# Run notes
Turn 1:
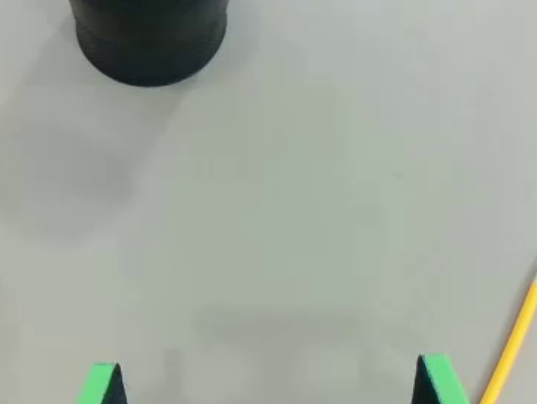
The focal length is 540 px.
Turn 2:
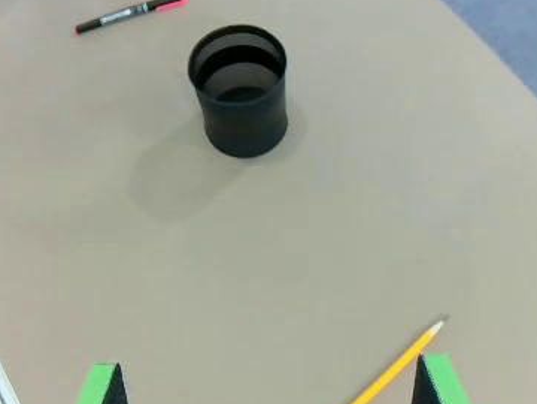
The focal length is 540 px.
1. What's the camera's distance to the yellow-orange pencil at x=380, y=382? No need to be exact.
43 cm
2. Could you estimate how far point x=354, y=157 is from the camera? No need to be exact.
51 cm
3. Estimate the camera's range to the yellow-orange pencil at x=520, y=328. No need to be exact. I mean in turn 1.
28 cm
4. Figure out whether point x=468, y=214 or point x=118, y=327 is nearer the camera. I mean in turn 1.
point x=118, y=327
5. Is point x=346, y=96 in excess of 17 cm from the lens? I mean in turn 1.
yes
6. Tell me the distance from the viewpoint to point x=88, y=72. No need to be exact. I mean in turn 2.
57 cm
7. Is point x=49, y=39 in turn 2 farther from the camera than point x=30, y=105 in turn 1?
yes
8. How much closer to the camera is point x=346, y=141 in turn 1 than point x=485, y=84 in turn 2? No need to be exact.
25 cm
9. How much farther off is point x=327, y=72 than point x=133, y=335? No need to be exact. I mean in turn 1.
4 cm
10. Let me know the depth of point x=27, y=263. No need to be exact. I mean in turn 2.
49 cm
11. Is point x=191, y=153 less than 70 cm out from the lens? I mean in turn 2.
yes
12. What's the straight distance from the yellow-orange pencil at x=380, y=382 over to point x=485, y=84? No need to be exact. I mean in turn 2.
33 cm
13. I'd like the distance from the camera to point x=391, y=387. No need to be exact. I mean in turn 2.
43 cm
